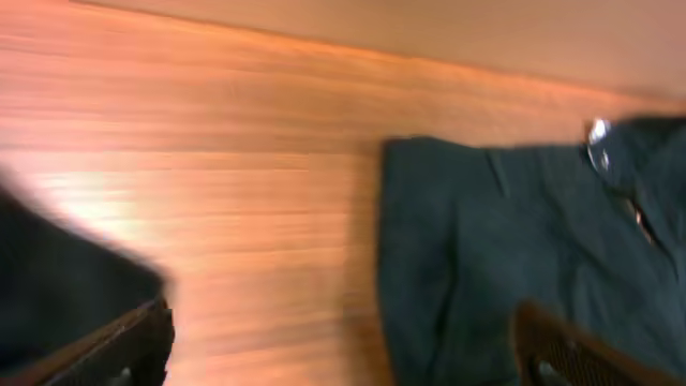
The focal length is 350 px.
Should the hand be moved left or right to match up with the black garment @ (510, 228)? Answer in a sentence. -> Pretty sure it's right.
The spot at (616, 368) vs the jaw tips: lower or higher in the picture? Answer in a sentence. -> In the picture, the spot at (616, 368) appears lower than the jaw tips.
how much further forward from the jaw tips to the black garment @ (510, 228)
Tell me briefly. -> Roughly 18.5 cm ahead of the tips.
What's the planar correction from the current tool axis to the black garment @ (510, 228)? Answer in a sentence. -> It's 14.4 cm right and 8.6 cm down in the gripper's frame.
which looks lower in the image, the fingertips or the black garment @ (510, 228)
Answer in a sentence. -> In the image, the fingertips appear lower than the black garment @ (510, 228).
